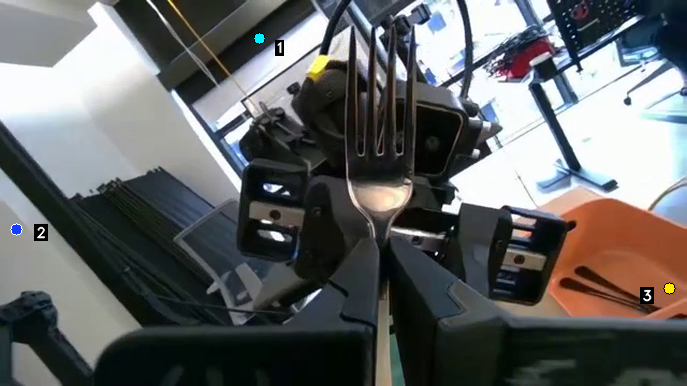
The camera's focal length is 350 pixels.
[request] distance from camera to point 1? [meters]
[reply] approximately 3.15 m
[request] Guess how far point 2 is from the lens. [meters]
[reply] approximately 2.06 m
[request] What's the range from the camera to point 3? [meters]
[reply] approximately 0.39 m
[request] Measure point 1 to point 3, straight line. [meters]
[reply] approximately 3.36 m
